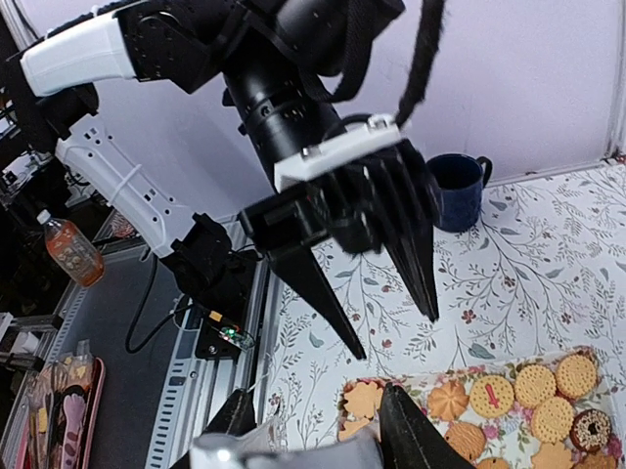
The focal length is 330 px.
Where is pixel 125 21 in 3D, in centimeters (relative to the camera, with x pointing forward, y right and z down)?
(16.5, -12.4, -13.9)

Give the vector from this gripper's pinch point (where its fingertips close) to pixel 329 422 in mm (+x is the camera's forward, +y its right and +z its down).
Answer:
(229, 15, 155)

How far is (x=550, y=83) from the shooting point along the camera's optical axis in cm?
43.2

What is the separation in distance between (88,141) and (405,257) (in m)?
0.352

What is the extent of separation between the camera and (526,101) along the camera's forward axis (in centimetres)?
46.1

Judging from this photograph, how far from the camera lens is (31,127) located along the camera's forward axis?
0.258 metres

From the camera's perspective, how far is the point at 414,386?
32.2 centimetres

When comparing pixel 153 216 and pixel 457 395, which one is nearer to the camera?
pixel 457 395

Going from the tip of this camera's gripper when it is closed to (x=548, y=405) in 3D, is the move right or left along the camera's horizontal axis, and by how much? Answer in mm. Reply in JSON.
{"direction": "right", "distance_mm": 224}

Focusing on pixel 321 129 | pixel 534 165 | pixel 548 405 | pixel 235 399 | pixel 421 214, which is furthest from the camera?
pixel 534 165

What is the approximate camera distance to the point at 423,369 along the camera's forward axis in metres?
0.337

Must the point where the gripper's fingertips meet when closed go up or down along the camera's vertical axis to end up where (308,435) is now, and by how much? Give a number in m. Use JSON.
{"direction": "down", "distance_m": 0.170}

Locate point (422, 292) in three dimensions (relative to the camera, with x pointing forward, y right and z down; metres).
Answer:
(0.177, 0.060, 0.034)

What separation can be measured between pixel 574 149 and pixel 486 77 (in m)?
0.263

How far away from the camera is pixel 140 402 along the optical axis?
1.305 ft

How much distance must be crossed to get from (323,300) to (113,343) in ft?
1.696

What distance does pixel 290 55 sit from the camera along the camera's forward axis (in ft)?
0.531

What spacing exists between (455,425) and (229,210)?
55.6 cm

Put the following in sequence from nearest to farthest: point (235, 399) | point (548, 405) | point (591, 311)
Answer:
1. point (235, 399)
2. point (548, 405)
3. point (591, 311)

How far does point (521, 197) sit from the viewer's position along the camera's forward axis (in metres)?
0.467

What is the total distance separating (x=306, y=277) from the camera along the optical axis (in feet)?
0.541

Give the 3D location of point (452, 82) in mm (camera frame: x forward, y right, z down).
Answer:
(459, 218, -236)

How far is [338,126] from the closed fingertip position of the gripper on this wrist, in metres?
0.145

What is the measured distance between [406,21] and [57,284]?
11.263 ft

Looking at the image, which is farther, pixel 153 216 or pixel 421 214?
pixel 153 216

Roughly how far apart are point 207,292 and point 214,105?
0.307m

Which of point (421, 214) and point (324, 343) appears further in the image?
point (324, 343)
